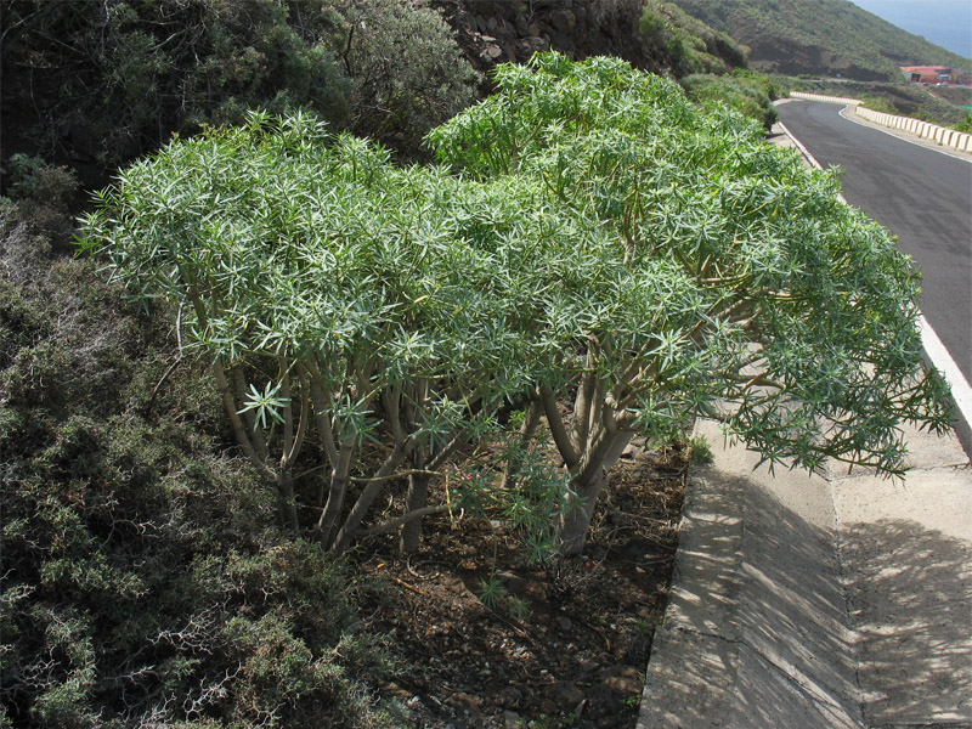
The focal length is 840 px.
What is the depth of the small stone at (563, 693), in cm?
391.4
